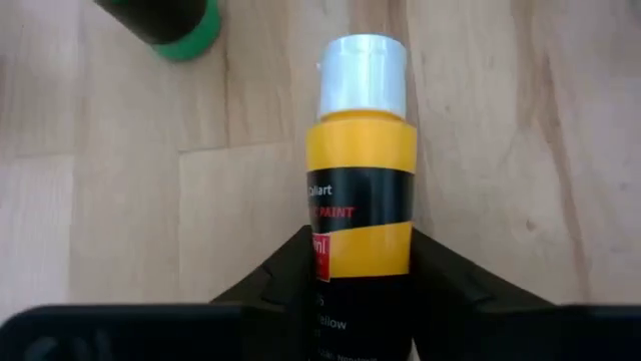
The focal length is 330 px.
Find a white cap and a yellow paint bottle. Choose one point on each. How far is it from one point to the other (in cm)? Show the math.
White cap: pixel (366, 58), depth ≈ 8.2 cm
Yellow paint bottle: pixel (362, 139), depth ≈ 8.0 cm
Gap in the image plane ≈ 2.1 cm
Depth gap = 8.2 − 8.0 = 0.2 cm
Total distance = √(gap in the image plane² + depth gap²) = √(2.1² + 0.2²) = 2.1 cm
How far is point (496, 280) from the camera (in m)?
0.07
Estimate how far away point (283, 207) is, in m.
0.12
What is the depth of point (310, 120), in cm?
12.0
